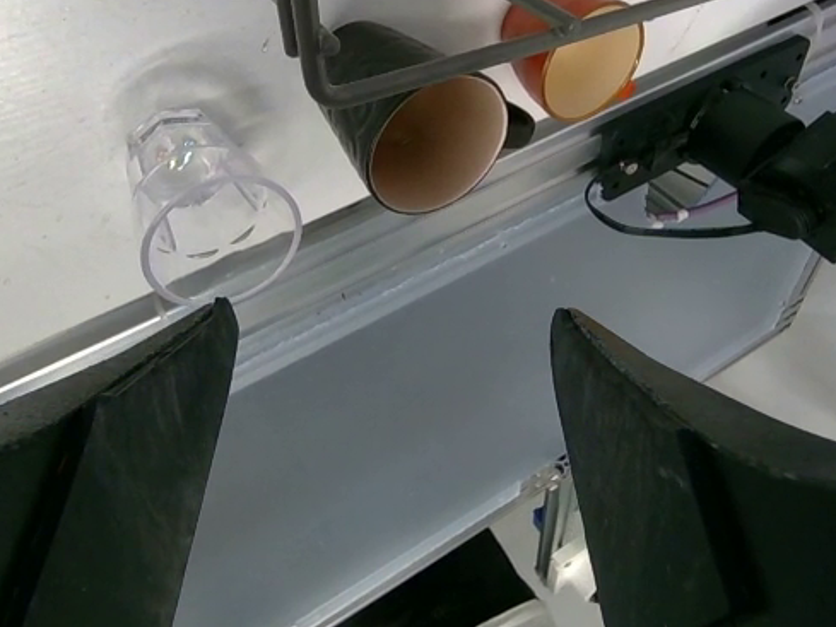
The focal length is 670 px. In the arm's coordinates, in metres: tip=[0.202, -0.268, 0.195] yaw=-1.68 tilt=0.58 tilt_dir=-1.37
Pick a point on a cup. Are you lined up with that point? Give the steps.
Cup: at (578, 79)
Spot straight below the gripper: (164, 24)
Error right in the picture ≈ 0.180 m
Error up in the picture ≈ -0.049 m
Picture right, in the arm's axes = (cos(yaw), sin(yaw)) = (cos(-1.68), sin(-1.68)) = (-0.109, -0.994)
Picture up, in the arm's axes = (-sin(yaw), cos(yaw)) = (0.994, -0.109)
Move = error right * picture right + error up * picture up = 0.180 * (-0.109, -0.994) + (-0.049) * (0.994, -0.109) = (-0.068, -0.174) m
Goal = tip + move = (0.202, -0.268) + (-0.068, -0.174) = (0.134, -0.442) m
Distance to move = sqrt((-0.068)^2 + (-0.174)^2) = 0.187 m
Lined up (within 0.02 m)? 0.187 >= 0.02, so no
